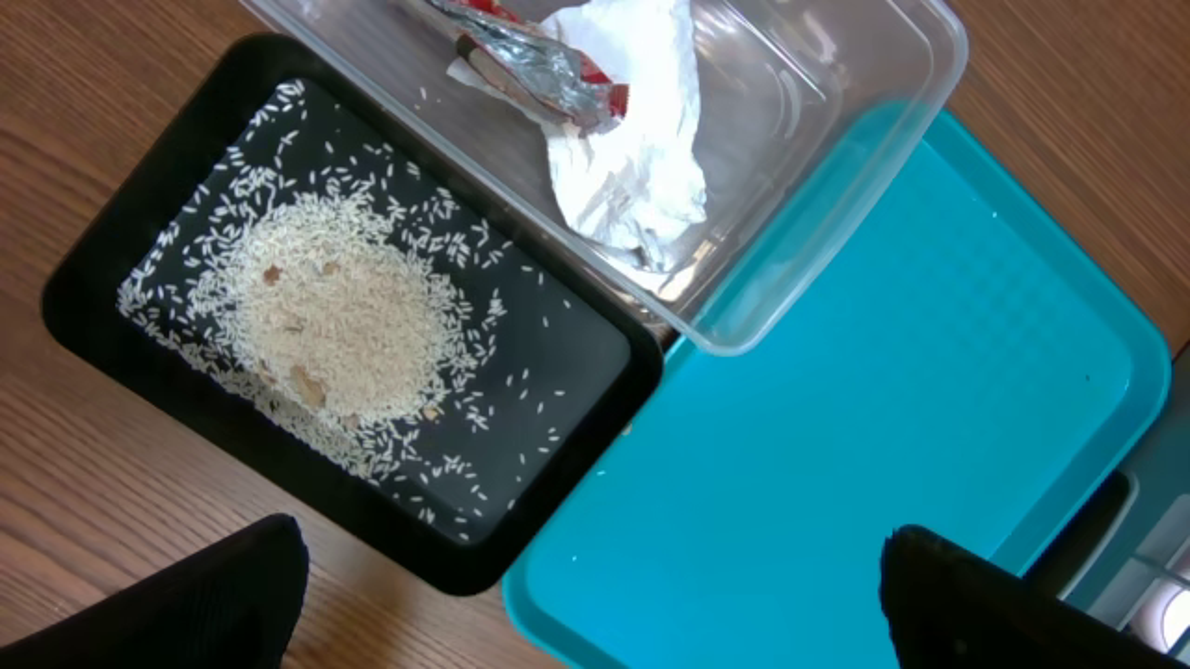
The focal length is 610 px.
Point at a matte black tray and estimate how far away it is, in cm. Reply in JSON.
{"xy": [266, 62], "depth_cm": 31.7}
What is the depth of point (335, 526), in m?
0.36
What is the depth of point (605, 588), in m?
0.39
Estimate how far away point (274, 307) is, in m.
0.34
